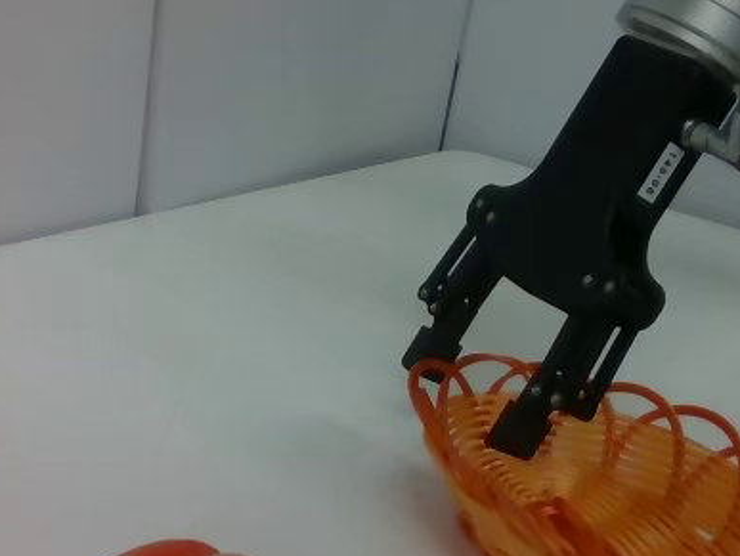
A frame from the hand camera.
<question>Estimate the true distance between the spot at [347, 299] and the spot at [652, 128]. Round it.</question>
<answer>The spot at [347, 299] and the spot at [652, 128] sit about 25 cm from each other.</answer>
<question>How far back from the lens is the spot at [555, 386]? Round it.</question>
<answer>From the lens, the spot at [555, 386] is about 39 cm away.</answer>
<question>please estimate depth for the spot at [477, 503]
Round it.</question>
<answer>In this image, the depth of the spot at [477, 503] is roughly 36 cm.</answer>
